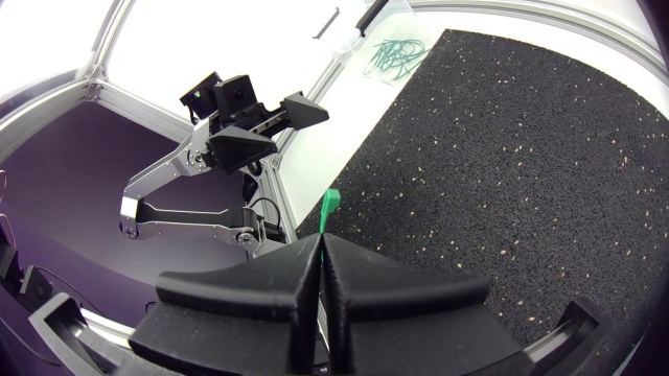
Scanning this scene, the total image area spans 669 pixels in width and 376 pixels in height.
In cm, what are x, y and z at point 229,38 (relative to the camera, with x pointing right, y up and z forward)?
(-29.6, 43.0, 60.6)

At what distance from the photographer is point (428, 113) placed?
0.375 metres

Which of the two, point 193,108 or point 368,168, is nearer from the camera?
point 193,108

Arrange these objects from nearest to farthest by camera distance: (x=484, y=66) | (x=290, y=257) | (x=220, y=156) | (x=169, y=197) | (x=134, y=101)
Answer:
(x=290, y=257)
(x=220, y=156)
(x=484, y=66)
(x=134, y=101)
(x=169, y=197)

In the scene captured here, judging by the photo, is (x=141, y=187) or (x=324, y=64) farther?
(x=324, y=64)

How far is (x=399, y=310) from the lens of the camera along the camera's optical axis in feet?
0.122

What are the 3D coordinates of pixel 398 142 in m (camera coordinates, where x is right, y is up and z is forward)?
(0.132, 0.060, 0.407)

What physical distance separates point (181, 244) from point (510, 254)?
5.331 feet

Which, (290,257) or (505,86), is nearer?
(290,257)

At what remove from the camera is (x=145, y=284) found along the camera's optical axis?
1.007 m

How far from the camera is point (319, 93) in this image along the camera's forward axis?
763 mm

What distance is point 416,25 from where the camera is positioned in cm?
43.0

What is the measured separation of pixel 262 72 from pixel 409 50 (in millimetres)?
458

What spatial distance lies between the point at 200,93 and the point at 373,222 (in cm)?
34.2

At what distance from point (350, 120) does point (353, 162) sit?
0.145m

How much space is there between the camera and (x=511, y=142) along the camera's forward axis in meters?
0.239

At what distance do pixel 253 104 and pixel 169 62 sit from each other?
55.1cm

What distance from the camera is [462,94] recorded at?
327 millimetres

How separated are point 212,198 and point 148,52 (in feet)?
3.590

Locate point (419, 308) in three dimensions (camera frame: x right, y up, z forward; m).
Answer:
(0.018, -0.025, 0.037)

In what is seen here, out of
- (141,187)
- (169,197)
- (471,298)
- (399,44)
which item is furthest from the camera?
(169,197)

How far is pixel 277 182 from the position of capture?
2.412 feet

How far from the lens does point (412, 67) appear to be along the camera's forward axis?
0.454m
